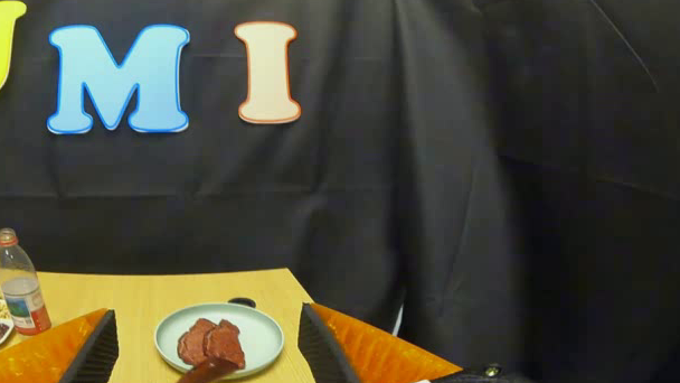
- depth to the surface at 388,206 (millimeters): 962
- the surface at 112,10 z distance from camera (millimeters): 627
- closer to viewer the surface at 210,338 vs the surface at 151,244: surface at 210,338
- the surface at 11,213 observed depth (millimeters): 608
